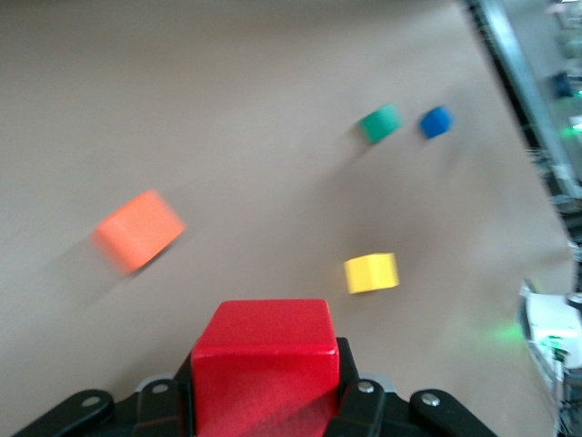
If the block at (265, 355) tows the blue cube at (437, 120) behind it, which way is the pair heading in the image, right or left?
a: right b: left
b
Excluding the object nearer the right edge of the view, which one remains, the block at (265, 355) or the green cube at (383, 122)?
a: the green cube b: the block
b
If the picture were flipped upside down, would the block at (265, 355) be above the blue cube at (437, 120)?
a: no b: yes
b
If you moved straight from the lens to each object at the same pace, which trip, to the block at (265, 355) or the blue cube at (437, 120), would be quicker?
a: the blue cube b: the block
b
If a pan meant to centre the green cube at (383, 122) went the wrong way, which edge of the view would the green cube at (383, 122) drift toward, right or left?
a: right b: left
a
